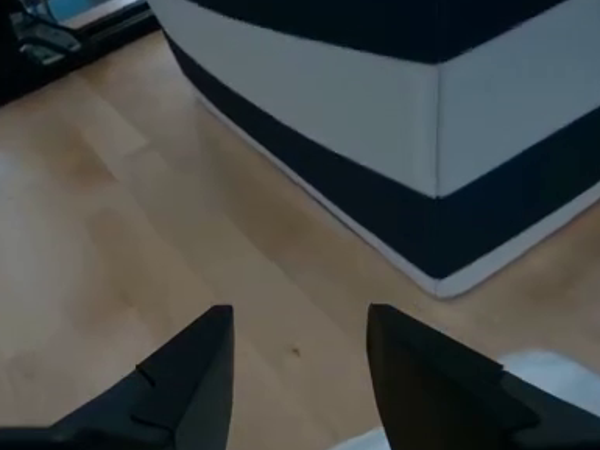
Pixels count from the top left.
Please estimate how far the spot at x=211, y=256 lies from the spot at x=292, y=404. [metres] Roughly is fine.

0.12 metres

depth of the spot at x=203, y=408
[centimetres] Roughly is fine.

7 centimetres

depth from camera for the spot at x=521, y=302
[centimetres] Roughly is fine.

27 centimetres

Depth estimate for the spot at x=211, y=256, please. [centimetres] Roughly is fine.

34 centimetres

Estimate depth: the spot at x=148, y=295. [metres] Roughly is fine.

0.32 metres

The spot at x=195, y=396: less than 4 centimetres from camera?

no

